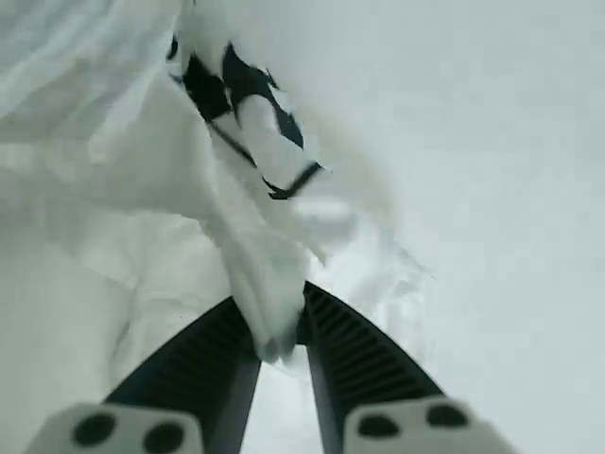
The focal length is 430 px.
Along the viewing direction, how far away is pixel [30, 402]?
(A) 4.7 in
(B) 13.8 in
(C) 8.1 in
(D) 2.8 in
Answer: C
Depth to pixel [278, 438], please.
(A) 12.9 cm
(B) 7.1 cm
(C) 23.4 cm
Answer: C
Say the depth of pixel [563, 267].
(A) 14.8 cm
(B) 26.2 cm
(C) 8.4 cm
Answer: B
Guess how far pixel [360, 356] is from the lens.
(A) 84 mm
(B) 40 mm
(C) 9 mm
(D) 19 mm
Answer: A
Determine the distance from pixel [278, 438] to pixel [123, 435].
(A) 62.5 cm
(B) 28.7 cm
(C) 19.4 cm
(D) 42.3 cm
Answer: C
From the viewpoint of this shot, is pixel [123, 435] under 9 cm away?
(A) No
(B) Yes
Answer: B
